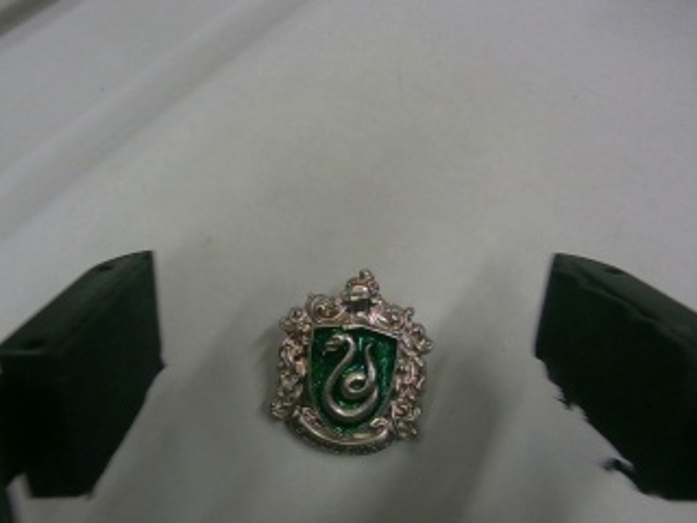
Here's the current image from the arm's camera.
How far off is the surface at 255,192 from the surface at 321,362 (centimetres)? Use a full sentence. The segment joining the surface at 321,362 and the surface at 255,192 has a length of 5.5 centimetres.
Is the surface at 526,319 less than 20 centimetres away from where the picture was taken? yes
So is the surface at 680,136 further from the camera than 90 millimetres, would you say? yes
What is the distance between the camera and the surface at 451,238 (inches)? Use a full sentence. Looking through the camera, the surface at 451,238 is about 5.2 inches away.
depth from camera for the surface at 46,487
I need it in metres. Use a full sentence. Measured from the camera, the surface at 46,487 is 0.062 metres away.
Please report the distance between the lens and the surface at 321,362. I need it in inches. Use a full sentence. The surface at 321,362 lies at roughly 4.1 inches from the camera.
